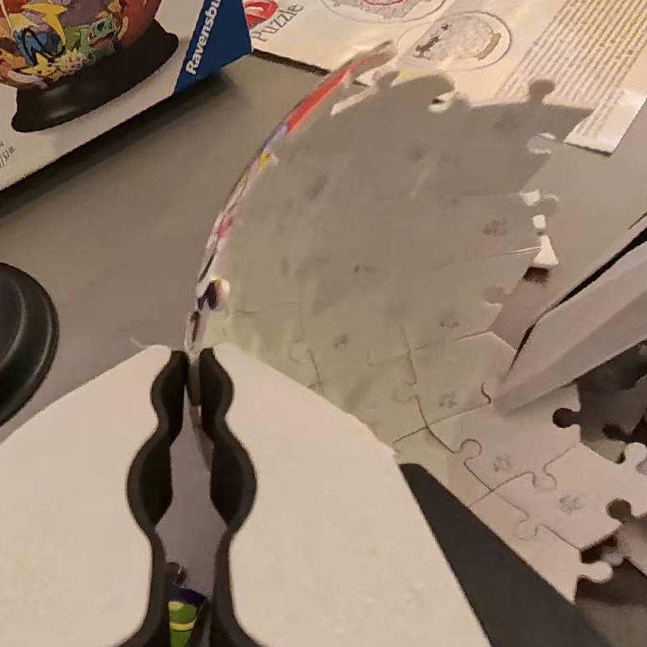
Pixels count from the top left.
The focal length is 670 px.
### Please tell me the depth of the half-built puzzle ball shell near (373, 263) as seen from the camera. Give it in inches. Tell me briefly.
The camera sees the half-built puzzle ball shell near (373, 263) at a depth of 7.0 inches.

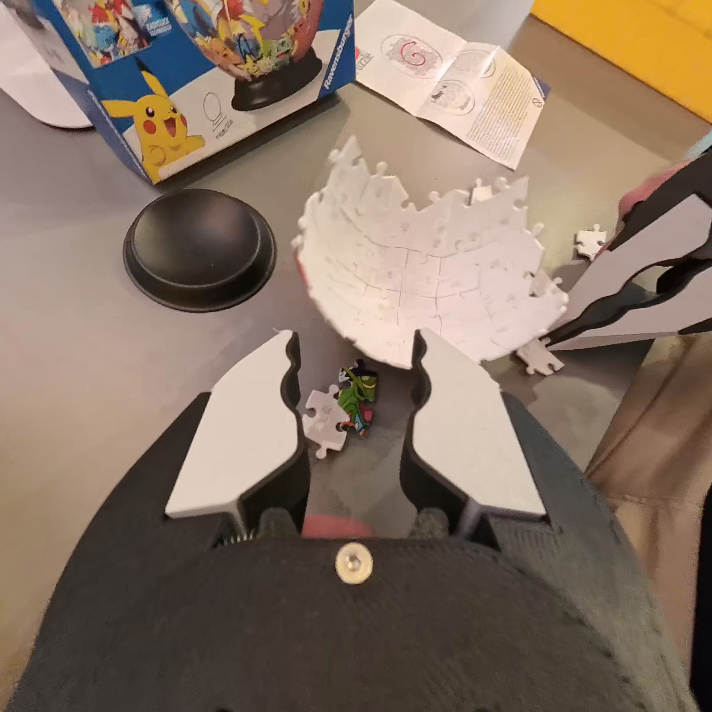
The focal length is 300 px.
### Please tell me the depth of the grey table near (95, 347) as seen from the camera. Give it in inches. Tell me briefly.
The camera sees the grey table near (95, 347) at a depth of 6.5 inches.

